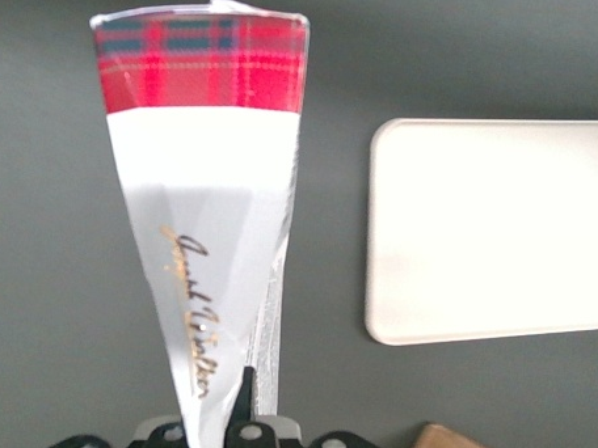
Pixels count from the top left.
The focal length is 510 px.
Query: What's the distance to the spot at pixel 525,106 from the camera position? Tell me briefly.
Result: 0.622m.
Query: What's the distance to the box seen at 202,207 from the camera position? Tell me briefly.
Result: 0.098m.
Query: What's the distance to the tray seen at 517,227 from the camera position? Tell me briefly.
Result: 0.639m.
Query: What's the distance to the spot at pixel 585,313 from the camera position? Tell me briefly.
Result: 0.680m.
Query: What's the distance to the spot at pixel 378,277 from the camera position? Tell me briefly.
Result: 0.604m.
